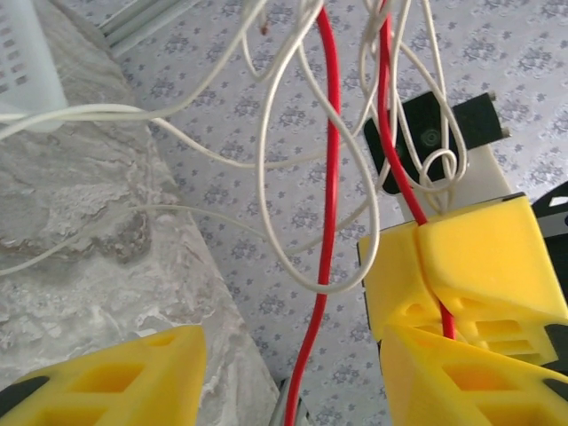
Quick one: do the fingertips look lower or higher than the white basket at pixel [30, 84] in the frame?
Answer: Lower.
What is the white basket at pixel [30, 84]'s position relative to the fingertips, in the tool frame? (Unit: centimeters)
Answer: Left: 17.7 centimetres / up: 5.0 centimetres / forward: 17.5 centimetres.
